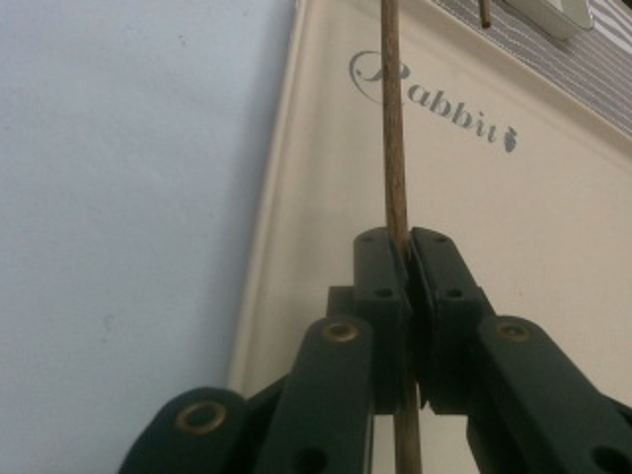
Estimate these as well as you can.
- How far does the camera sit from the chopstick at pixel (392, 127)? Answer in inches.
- 4.9 in
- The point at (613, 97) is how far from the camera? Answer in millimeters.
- 318 mm
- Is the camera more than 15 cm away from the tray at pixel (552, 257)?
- yes
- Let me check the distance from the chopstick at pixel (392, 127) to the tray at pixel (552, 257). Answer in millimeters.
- 125 mm
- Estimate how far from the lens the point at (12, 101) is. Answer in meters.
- 0.116 m
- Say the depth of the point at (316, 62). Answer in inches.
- 6.6 in
